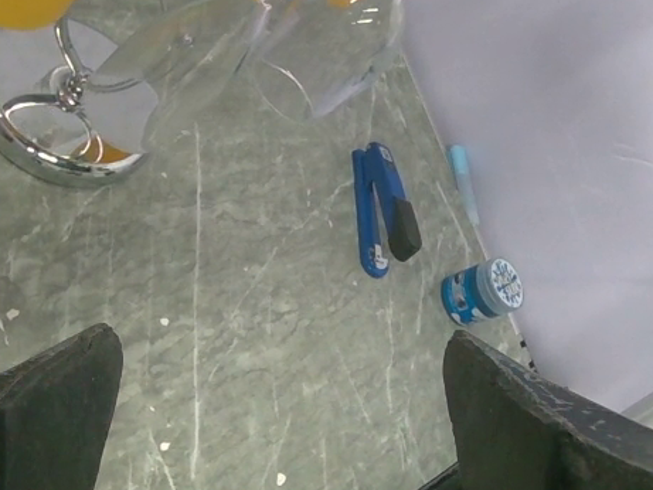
Need to know the nearer one: the spot at (92, 350) or the spot at (425, 432).
the spot at (92, 350)

Compare the spot at (228, 347) with the spot at (264, 140): which one is closer to the camera?
the spot at (228, 347)

I want to know how far the spot at (92, 350) is from the spot at (299, 282). No need to be exact.
46 centimeters

From where the camera is, is the spot at (299, 282) the more distant one compared to the spot at (463, 245)?
no

Looking at this photo, what's the depth of the spot at (334, 276)? No need to be exact.
62 centimeters

how far apart the spot at (264, 140) and the spot at (463, 245)
No need to be exact.
31 centimeters

